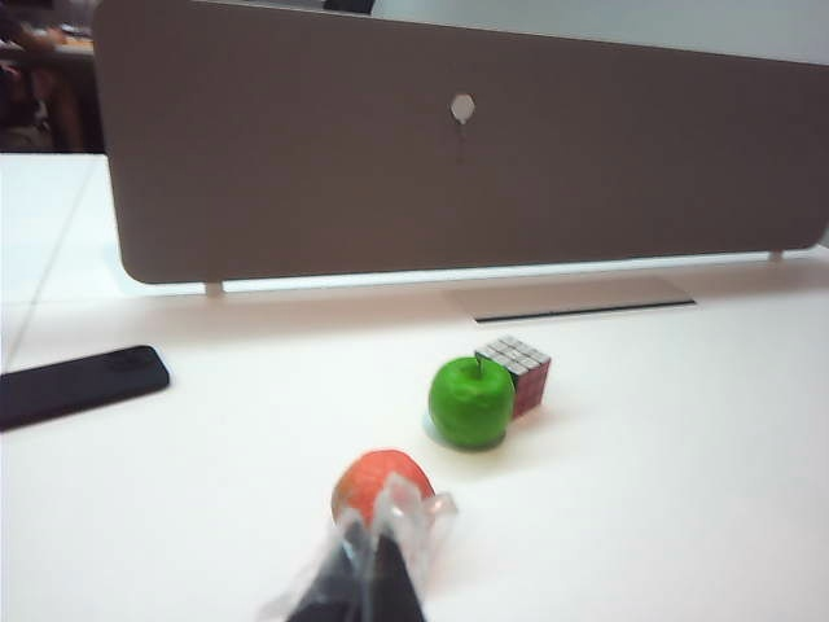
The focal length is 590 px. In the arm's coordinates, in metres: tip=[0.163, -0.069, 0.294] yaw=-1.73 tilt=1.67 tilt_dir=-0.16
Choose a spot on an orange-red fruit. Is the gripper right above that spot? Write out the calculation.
Orange-red fruit: at (378, 486)
Where the gripper would land: below the image
Error right in the image ≈ -0.012 m
Error up in the image ≈ 0.244 m
Image right, in the arm's axes = (cos(yaw), sin(yaw)) = (cos(-1.73), sin(-1.73)) = (-0.159, -0.987)
Image up, in the arm's axes = (-sin(yaw), cos(yaw)) = (0.987, -0.159)
Move = error right · image right + error up · image up = -0.012 · (-0.159, -0.987) + 0.244 · (0.987, -0.159) = (0.243, -0.027) m
Target = tip + move = (0.163, -0.069) + (0.243, -0.027) = (0.406, -0.096) m
Length of the move = √(0.243² + (-0.027)²) = 0.244 m
Lined up (within 0.02 m)? 0.244 ≥ 0.02, so no
